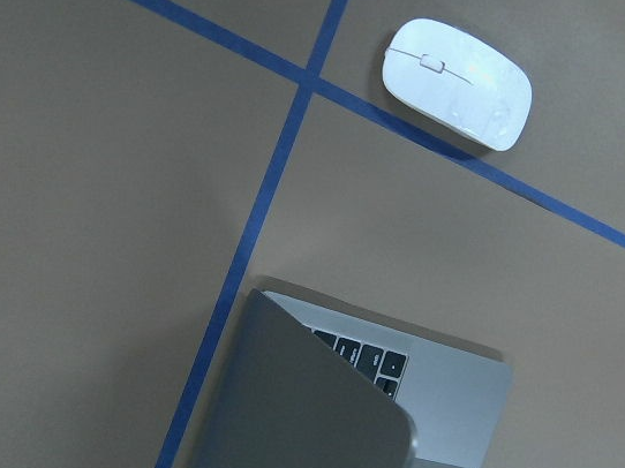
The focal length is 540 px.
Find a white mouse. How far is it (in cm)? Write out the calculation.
Location: (441, 70)
Endpoints: (437, 121), (480, 41)
Apparent size = √((480 − 437)² + (121 − 41)²) = 91 px
Real size ≈ 5.9 cm
Distance from the camera = focal length × real size / apparent size = 540 × 5.9 / 91 = 35.0 cm
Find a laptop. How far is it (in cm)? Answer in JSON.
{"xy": [346, 422], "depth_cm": 19.7}
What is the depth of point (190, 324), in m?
0.331
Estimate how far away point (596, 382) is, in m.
0.441
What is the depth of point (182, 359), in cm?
33.2
